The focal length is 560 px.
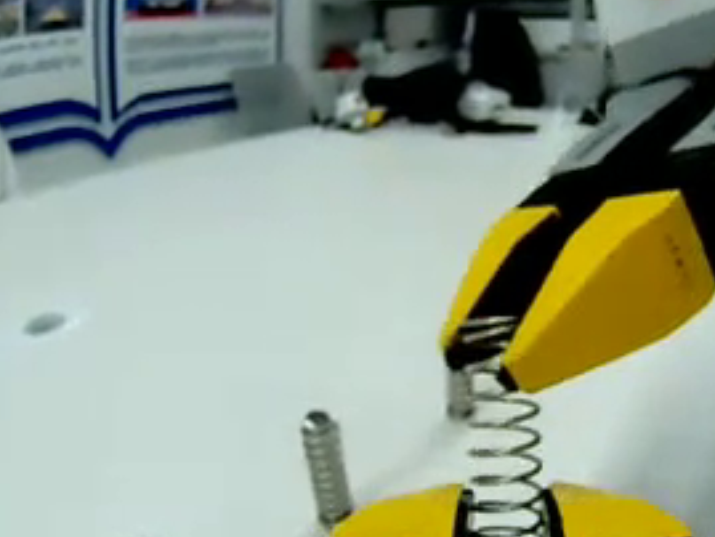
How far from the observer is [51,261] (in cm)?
56.8

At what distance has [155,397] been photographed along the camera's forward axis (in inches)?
13.10

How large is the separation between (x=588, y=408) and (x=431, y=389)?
0.302 ft

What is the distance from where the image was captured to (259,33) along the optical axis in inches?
100.77

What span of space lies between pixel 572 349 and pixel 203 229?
23.39 inches

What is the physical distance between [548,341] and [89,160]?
7.723 ft

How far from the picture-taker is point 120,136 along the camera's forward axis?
218.3cm

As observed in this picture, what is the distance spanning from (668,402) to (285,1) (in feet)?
9.146

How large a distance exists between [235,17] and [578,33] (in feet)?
5.157

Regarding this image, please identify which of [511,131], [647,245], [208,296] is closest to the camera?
[647,245]

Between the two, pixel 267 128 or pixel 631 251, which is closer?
pixel 631 251

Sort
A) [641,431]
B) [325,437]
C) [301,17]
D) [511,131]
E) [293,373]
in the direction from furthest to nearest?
[301,17] > [511,131] > [293,373] > [641,431] > [325,437]

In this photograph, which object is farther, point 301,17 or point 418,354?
point 301,17

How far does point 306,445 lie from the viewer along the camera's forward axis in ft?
0.699

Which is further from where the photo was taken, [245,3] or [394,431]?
[245,3]

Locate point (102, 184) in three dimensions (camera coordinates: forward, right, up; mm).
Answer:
(920, -460, 134)

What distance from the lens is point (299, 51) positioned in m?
2.778

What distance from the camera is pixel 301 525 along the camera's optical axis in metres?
0.234

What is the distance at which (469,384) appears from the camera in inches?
11.46

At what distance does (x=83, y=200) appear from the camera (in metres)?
0.818

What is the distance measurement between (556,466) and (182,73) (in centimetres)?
243.4

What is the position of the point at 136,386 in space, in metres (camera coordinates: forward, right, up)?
(0.344, -0.147, -0.077)

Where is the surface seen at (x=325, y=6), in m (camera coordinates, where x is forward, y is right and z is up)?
(2.818, -0.226, 1.395)
